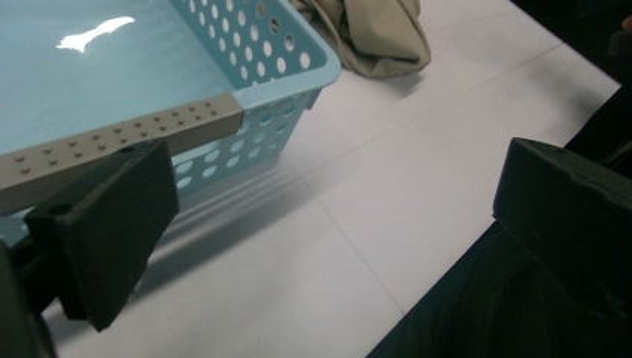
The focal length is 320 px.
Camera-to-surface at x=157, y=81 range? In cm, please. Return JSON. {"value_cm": 22.3}
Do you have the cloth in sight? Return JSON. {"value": true}
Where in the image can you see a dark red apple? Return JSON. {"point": null}
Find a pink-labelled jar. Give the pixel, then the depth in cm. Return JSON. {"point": null, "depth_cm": null}
